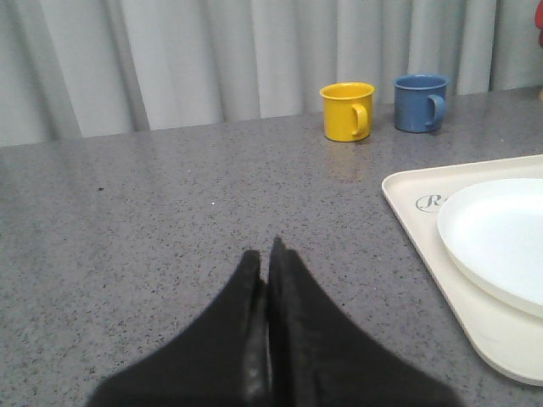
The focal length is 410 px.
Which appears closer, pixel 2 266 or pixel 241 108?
pixel 2 266

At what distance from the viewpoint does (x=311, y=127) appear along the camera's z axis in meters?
0.683

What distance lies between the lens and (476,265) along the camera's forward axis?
34.7 cm

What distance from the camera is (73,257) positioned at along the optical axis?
0.423 meters

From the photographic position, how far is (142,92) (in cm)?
70.8

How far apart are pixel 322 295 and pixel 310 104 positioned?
686mm

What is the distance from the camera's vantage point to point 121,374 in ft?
0.200

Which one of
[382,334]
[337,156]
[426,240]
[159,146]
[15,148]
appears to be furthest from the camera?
[15,148]

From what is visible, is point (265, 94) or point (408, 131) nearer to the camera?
point (408, 131)

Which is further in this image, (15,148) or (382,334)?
(15,148)

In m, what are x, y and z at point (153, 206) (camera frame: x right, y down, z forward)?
(-0.142, 0.026, 0.498)

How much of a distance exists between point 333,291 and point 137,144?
0.470 meters

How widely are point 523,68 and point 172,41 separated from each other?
0.601m

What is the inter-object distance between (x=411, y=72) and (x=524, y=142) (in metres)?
0.239

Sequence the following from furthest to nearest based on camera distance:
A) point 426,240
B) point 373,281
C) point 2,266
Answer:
1. point 2,266
2. point 426,240
3. point 373,281

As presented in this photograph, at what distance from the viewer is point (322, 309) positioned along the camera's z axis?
85 mm

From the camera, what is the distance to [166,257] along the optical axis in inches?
15.95

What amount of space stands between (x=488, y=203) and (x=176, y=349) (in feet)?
1.363

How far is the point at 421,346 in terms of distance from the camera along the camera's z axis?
0.942 feet

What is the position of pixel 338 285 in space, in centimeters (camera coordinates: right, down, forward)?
(5.5, 8.4, 34.6)

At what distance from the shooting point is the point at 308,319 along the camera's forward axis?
0.080m

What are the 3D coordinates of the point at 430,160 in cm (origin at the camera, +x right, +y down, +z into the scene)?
(20.2, -3.1, 53.3)

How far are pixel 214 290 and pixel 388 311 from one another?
14.3cm
